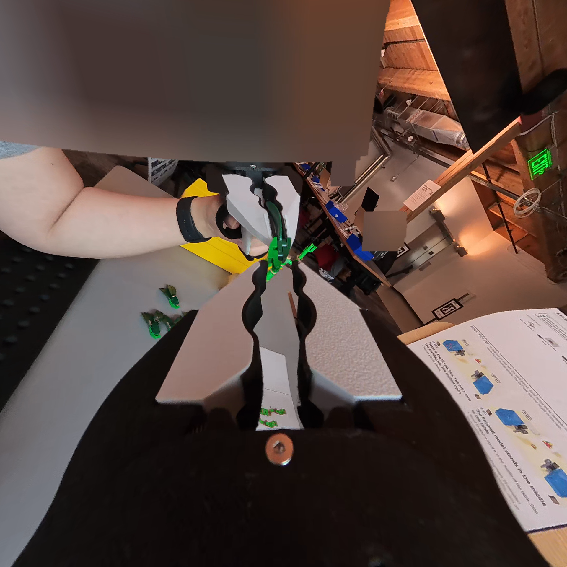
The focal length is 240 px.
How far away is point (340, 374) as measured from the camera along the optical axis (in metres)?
0.070

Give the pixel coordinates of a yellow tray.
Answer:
(215, 248)

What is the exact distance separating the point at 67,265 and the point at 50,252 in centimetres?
2.7

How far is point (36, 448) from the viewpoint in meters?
0.235

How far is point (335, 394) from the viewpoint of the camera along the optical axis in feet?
0.216

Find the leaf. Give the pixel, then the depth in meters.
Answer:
(275, 215), 0.164 meters

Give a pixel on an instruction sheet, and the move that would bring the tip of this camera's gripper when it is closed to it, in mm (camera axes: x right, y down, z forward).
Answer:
[506, 399], offset (366, 203, 236)

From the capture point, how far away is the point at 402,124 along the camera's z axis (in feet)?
16.334

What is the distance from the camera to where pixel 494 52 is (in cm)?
227.6

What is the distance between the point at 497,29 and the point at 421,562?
3.720m

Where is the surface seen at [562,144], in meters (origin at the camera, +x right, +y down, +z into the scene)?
(3.579, -1.777, 3.049)

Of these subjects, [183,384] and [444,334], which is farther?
[444,334]

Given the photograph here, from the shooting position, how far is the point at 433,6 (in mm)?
2005

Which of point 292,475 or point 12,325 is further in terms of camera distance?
point 12,325

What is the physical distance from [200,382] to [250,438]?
0.078 ft

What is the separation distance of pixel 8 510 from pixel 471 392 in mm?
602

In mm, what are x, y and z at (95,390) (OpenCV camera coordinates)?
(-233, 133, 294)

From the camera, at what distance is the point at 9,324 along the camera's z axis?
0.263 m

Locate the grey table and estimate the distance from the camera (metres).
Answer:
[92,337], 0.329 metres

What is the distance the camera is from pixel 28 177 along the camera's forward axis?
0.264 m

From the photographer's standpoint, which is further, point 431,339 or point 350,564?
point 431,339
